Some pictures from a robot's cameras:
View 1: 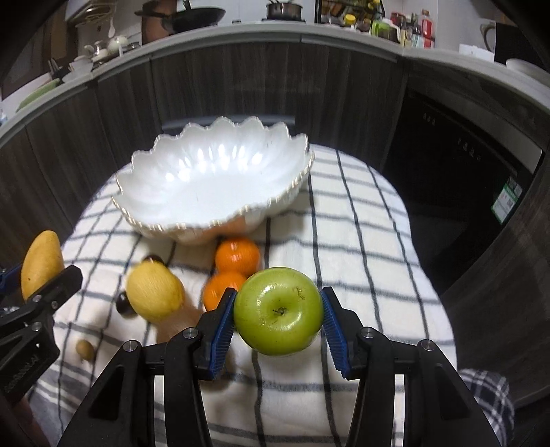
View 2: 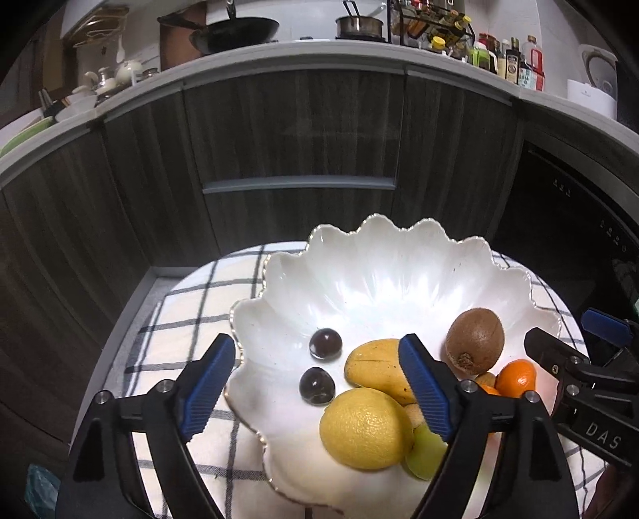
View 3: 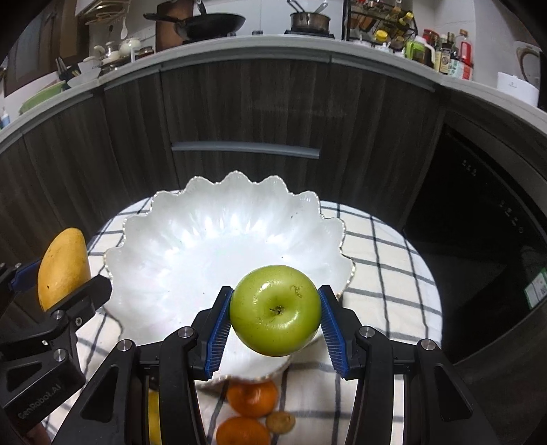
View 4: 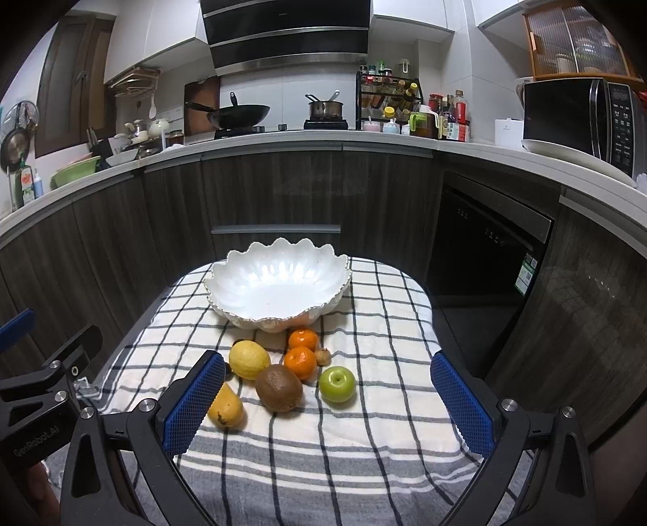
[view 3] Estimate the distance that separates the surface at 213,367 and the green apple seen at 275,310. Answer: 39 millimetres
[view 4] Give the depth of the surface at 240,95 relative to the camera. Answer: 1153 millimetres
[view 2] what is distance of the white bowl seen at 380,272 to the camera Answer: 261 millimetres
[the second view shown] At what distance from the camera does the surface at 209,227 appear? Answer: 784 millimetres
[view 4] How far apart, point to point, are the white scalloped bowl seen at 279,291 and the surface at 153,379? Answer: 311 millimetres
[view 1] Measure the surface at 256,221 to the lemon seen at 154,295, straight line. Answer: 118 millimetres
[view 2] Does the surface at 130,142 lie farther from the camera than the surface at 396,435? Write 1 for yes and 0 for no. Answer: 1
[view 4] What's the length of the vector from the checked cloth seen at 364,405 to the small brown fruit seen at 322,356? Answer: 95 millimetres
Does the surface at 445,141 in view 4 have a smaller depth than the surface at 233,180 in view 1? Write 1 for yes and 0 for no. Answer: 0
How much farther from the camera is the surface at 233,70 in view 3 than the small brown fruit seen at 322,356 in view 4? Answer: 211 millimetres
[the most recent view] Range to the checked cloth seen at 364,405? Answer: 298 millimetres
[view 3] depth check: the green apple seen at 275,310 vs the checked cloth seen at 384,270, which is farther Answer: the checked cloth
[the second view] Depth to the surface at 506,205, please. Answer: 612 millimetres
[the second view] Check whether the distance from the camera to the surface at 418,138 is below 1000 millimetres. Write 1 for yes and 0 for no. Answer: 1
